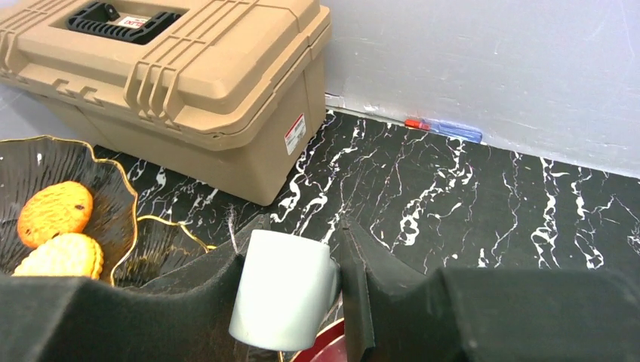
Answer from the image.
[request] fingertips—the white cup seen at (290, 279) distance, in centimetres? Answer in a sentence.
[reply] The straight-line distance between the gripper tips and the white cup seen at (290, 279) is 5.6 cm.
